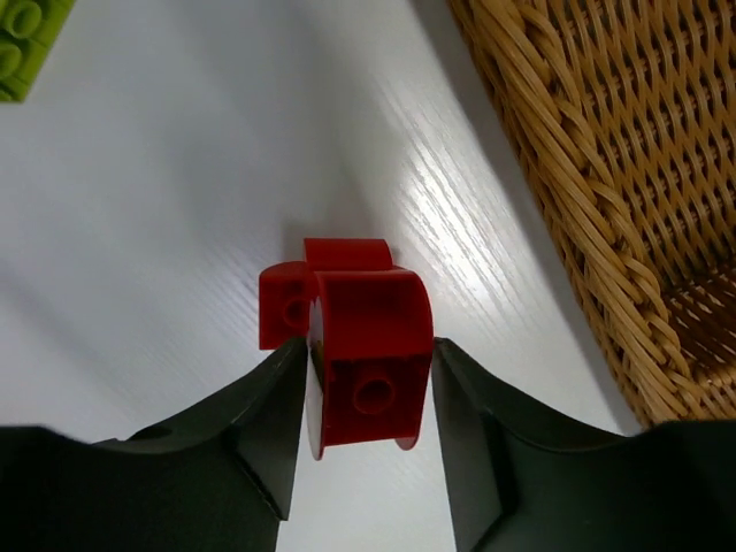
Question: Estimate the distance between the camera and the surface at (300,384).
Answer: Around 5 inches.

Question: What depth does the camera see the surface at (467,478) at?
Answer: Around 4 inches.

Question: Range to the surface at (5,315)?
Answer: Around 8 inches.

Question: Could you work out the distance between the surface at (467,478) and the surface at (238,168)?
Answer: Around 6 inches.

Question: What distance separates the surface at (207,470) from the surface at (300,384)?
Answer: Around 3 inches.

